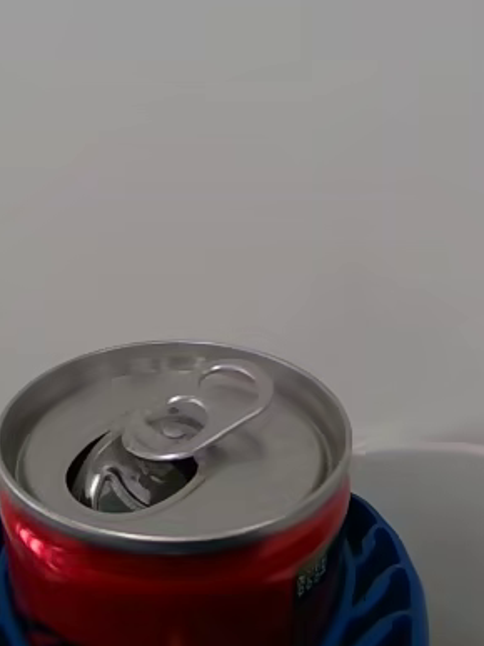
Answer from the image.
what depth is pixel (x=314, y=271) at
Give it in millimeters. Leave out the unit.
294
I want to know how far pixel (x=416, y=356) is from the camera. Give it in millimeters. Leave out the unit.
302
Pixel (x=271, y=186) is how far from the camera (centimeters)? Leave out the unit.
29.0
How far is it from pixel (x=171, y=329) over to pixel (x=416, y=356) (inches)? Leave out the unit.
4.4
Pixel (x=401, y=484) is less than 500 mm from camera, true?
Yes
